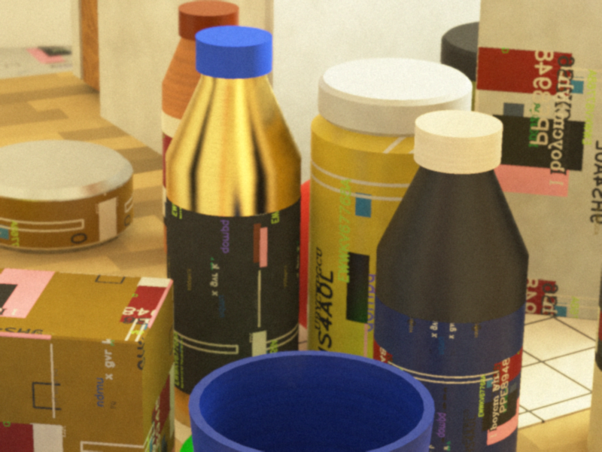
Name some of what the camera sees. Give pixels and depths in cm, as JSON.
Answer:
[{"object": "bottle", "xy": [456, 285], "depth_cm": 62.8}]

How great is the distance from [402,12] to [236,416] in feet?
1.53

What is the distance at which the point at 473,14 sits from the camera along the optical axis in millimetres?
1006

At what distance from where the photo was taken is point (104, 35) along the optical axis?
1.12m

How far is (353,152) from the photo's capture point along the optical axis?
2.312ft

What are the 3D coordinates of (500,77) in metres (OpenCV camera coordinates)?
(0.090, -0.067, 0.829)

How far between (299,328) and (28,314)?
0.654 ft

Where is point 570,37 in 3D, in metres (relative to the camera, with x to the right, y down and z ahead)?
(0.119, -0.084, 0.816)

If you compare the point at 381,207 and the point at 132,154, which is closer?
the point at 381,207

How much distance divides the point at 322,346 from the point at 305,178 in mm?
249

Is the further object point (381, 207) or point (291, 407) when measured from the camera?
point (381, 207)

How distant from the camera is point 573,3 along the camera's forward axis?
81.0 cm

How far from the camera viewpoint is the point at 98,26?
1121 millimetres

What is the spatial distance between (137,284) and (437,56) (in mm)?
348

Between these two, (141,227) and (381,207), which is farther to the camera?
(141,227)

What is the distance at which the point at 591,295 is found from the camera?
0.86 m

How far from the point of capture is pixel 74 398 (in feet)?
2.19

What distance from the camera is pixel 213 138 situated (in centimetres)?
71.1
